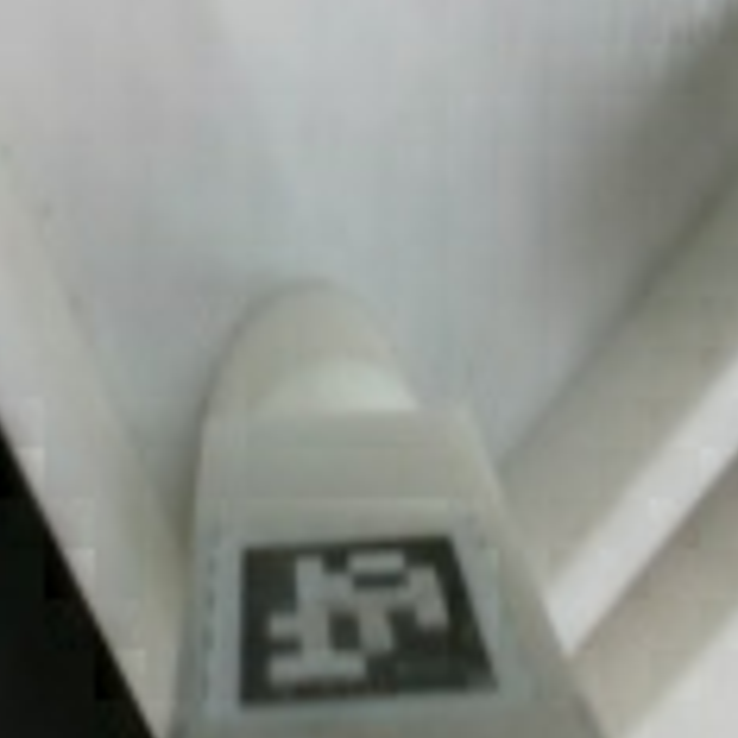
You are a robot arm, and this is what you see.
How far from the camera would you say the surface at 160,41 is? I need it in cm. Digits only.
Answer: 14.3
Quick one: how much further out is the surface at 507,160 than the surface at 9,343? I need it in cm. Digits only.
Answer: 3.6
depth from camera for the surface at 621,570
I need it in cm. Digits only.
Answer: 14.0
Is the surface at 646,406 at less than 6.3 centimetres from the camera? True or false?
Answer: false
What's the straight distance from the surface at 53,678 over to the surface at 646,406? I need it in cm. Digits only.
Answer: 9.4
